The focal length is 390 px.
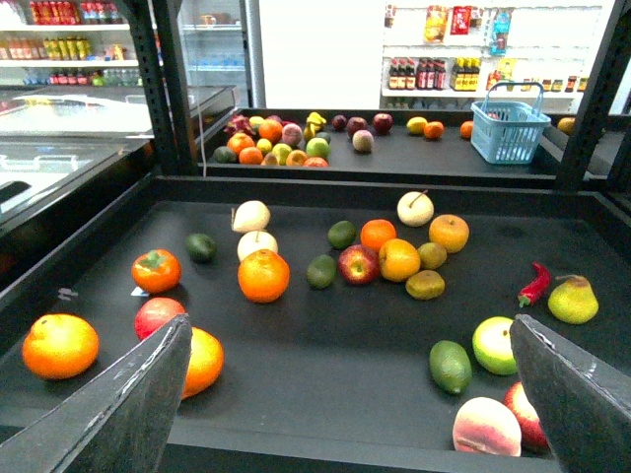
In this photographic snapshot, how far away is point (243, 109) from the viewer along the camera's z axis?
1.851 meters

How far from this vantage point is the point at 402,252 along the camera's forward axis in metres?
0.768

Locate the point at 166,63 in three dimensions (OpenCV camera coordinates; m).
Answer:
(-0.374, -0.445, 0.973)

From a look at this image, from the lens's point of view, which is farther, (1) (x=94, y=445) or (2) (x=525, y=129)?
(2) (x=525, y=129)

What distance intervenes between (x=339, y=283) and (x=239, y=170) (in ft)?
1.814

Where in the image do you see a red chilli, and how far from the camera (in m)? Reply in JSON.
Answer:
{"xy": [535, 283], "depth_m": 0.727}

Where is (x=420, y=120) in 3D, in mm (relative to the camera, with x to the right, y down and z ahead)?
(467, -539, 1745)

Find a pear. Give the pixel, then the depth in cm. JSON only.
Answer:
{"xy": [574, 300], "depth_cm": 64.4}

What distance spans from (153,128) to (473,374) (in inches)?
37.36

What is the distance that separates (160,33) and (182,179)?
36.1 cm

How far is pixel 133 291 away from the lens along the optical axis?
2.507 feet

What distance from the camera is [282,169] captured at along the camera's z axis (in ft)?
3.779

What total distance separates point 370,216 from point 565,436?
96.0cm

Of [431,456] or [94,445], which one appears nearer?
[94,445]

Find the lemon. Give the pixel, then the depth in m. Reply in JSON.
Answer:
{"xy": [417, 125], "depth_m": 1.739}

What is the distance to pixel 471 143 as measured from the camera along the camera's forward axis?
160.4 cm

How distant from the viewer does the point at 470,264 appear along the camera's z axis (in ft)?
2.739

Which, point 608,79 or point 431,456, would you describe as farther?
point 608,79

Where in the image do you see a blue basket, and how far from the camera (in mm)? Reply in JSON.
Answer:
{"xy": [510, 131], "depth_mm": 1353}

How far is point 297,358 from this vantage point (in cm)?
62.1

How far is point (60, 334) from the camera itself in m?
0.558
